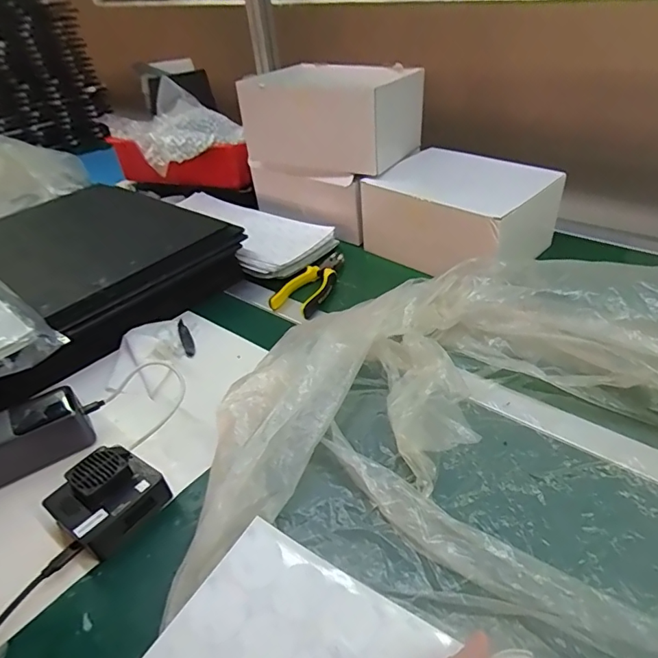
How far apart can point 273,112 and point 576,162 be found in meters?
1.32

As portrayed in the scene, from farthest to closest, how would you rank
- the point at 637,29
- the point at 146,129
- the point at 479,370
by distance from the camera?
the point at 637,29 → the point at 146,129 → the point at 479,370

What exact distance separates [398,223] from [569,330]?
341 millimetres

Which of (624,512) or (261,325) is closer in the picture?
(624,512)

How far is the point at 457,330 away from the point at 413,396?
134 mm

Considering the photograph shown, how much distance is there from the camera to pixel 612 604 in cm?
31.5

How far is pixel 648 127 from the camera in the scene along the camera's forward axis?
1366 millimetres

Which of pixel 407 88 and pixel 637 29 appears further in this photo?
pixel 637 29

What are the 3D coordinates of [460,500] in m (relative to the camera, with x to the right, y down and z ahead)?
(0.118, 0.154, 0.397)

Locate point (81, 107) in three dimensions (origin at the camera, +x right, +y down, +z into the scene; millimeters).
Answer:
(-670, -598, 1365)

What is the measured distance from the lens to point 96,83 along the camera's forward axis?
4.629 ft

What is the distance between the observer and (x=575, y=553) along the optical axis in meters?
0.35

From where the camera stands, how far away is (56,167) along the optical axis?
1010 millimetres

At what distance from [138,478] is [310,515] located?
15.5 centimetres

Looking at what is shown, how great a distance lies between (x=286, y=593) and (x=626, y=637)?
241 mm

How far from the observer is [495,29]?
5.372 ft

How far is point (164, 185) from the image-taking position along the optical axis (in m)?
0.96

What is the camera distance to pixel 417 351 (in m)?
0.52

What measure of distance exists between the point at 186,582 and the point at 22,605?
5.12 inches

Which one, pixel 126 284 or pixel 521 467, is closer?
pixel 521 467

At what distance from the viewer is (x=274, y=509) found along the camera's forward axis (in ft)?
1.30

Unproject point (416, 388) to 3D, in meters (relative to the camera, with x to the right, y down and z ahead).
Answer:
(0.091, 0.063, 0.470)

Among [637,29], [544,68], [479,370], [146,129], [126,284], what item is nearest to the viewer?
[479,370]
